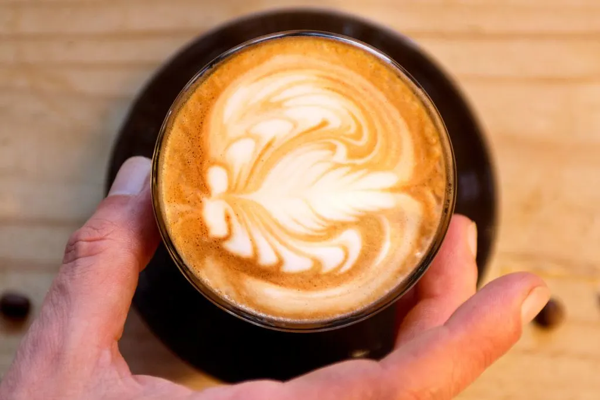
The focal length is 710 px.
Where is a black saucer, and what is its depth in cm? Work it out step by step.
Pixel: (242, 337)
Opposite edges: (188, 361), (404, 37)
Size in the image = sqrt((404 - 188)**2 + (361 - 37)**2) = 389 px
Real size ~ 13.9 cm
Distance from the camera = focal length * real size / size in the image = 710 * 13.9 / 389 = 25.4 cm
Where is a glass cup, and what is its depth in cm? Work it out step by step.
Pixel: (384, 298)
Opposite edges: (156, 212), (456, 181)
Size in the image = sqrt((456 - 156)**2 + (212 - 181)**2) = 302 px
Real size ~ 9.1 cm
Distance from the camera = focal length * real size / size in the image = 710 * 9.1 / 302 = 21.4 cm
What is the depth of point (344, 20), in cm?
26.3
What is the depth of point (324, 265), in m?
0.212
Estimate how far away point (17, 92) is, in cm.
27.6
